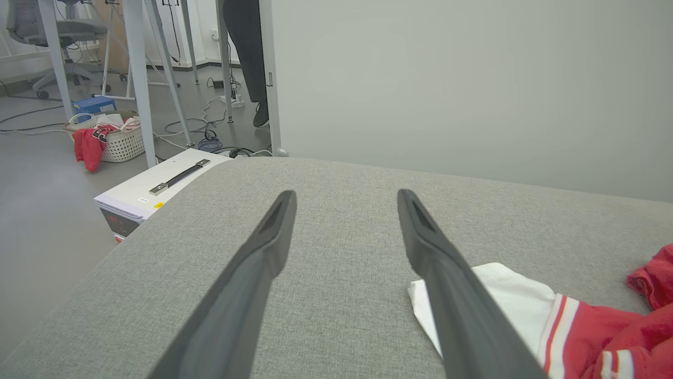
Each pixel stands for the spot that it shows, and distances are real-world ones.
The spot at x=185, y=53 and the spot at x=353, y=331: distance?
305.0 centimeters

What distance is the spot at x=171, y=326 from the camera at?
21.5 centimeters

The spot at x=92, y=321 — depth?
21.9 centimeters

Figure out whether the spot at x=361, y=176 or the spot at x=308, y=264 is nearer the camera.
The spot at x=308, y=264

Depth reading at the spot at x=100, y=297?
24.1 centimeters

